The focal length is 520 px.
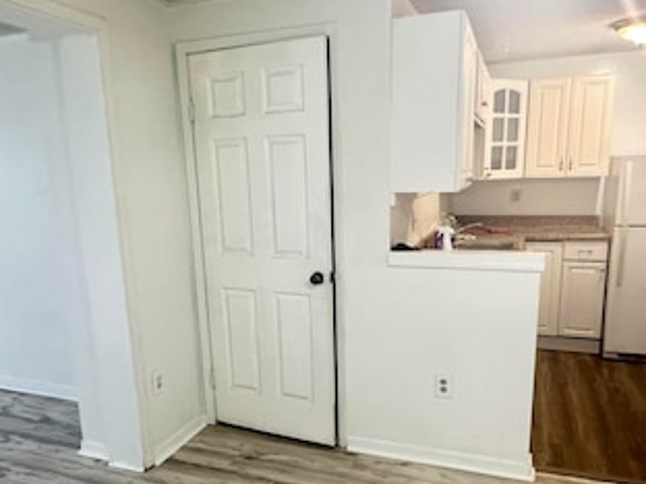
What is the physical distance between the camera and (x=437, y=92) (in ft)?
8.14

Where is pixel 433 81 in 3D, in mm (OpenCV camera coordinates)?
(511, -730, 2482)

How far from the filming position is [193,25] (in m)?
2.83

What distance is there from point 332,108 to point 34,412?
2.77 m

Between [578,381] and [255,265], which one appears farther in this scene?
[578,381]

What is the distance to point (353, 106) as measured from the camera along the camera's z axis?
260cm

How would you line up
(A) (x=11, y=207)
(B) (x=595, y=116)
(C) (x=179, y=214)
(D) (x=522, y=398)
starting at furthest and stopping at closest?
(B) (x=595, y=116) > (A) (x=11, y=207) > (C) (x=179, y=214) > (D) (x=522, y=398)

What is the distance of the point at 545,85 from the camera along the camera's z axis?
4351mm

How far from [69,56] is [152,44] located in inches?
17.5

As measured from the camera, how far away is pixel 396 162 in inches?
101

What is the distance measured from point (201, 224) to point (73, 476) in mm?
1500

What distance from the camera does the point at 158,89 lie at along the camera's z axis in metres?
2.78

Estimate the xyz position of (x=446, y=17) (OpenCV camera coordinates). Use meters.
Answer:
(0.55, -1.00, 2.43)

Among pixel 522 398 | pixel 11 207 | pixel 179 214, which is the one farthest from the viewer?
pixel 11 207

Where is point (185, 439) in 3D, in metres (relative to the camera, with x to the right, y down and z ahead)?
(-0.80, 1.16, 2.90)

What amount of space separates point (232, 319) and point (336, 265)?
2.37ft

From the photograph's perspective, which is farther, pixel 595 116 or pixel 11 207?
pixel 595 116

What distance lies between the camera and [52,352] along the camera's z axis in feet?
11.7

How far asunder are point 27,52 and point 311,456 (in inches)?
117

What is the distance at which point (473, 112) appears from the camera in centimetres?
284

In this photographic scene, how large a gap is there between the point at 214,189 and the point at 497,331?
1.67 meters

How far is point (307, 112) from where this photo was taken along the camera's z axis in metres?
2.64
